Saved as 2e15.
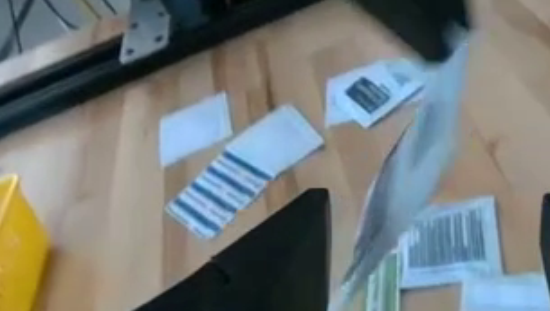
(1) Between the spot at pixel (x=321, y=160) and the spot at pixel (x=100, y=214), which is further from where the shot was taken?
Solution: the spot at pixel (x=100, y=214)
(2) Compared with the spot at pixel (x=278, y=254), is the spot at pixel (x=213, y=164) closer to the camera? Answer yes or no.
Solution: no
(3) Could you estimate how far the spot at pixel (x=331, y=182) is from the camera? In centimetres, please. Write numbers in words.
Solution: thirty-eight centimetres
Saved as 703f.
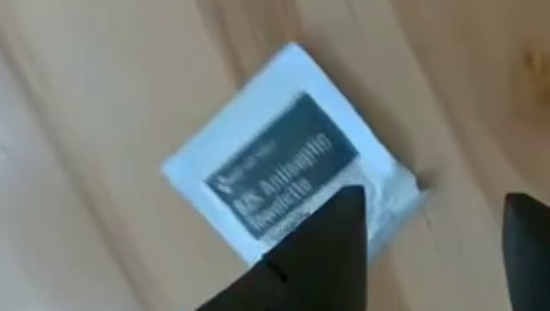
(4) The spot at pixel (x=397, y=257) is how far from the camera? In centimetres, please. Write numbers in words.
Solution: fifteen centimetres
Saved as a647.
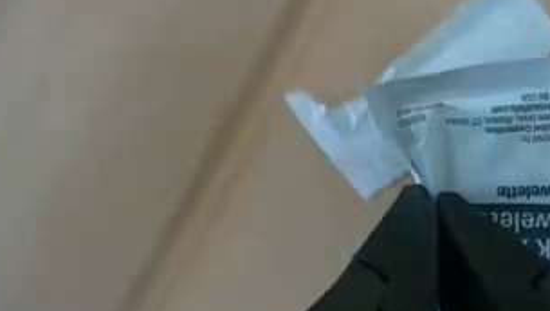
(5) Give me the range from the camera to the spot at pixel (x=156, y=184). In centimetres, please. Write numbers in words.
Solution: fifteen centimetres
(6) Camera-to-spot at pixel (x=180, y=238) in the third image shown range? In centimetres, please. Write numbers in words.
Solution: fifteen centimetres
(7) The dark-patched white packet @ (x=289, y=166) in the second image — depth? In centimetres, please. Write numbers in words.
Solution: fifteen centimetres
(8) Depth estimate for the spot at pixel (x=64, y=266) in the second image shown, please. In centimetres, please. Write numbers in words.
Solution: eighteen centimetres
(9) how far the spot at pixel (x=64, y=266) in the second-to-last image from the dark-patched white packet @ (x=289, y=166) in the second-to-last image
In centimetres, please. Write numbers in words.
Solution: eight centimetres
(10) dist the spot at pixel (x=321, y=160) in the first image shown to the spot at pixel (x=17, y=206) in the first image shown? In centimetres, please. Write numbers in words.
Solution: twenty centimetres
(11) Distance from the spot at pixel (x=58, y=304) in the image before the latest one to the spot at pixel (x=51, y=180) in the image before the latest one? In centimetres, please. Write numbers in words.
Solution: four centimetres
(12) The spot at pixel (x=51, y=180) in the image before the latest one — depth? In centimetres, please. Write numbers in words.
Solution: seventeen centimetres
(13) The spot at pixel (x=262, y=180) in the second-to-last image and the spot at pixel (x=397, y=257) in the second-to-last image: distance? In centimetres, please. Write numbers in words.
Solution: four centimetres
